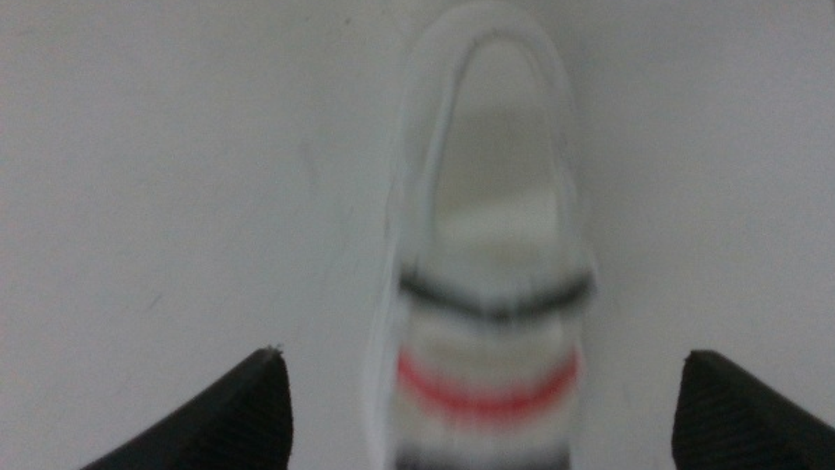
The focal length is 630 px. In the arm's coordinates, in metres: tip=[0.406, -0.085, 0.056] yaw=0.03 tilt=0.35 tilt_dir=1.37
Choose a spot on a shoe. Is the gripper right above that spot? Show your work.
Shoe: at (487, 304)
Spot straight below the gripper: (458, 365)
Offset right in the picture ≈ 0.007 m
Offset up in the picture ≈ 0.015 m
Picture right, in the arm's axes = (cos(yaw), sin(yaw)) = (cos(0.03), sin(0.03)) = (1.000, 0.030)
Picture up, in the arm's axes = (-sin(yaw), cos(yaw)) = (-0.030, 1.000)
Move = offset right × picture right + offset up × picture up = 0.007 × (1.000, 0.030) + 0.015 × (-0.030, 1.000) = (0.007, 0.015) m
New position = tip + move = (0.406, -0.085) + (0.007, 0.015) = (0.413, -0.070) m
Distance to move = √(0.007² + 0.015²) = 0.017 m
Lined up (within 0.02 m)? 0.017 < 0.02, so yes
